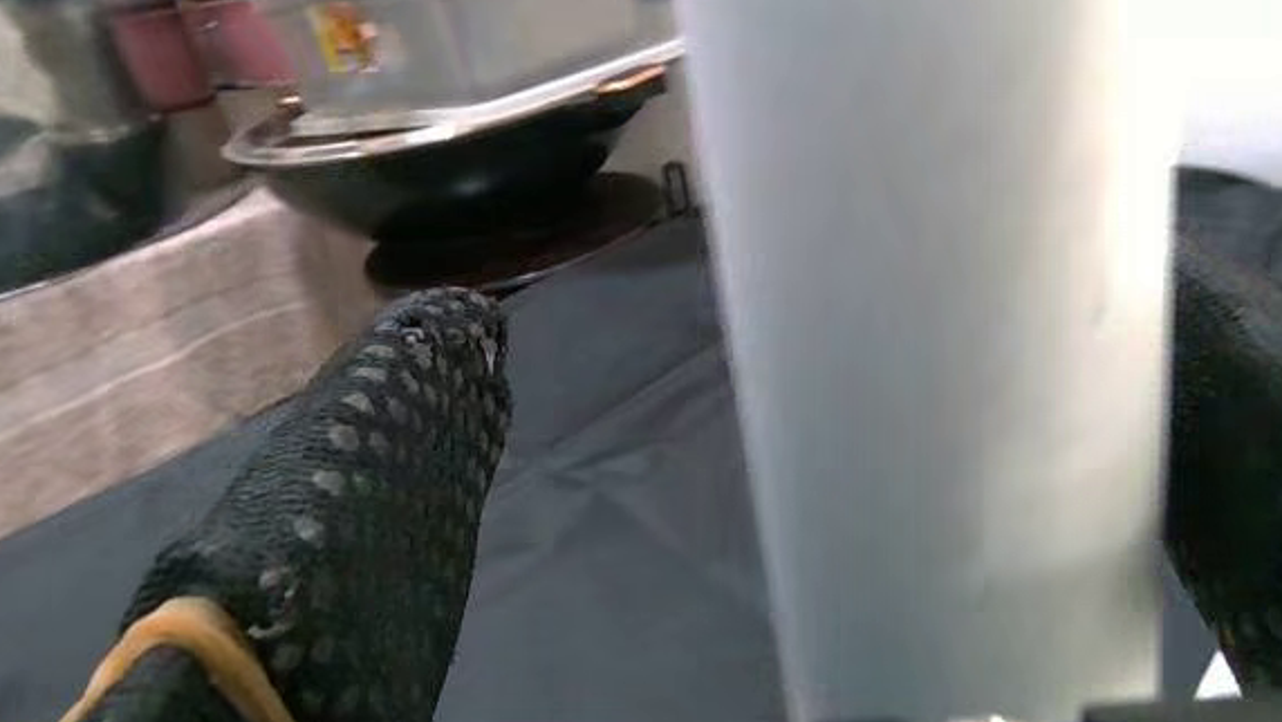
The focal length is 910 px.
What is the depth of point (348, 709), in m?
0.06
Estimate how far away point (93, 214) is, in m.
0.85
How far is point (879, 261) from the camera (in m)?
0.07
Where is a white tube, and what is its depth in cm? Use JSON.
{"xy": [937, 187], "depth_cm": 6.8}
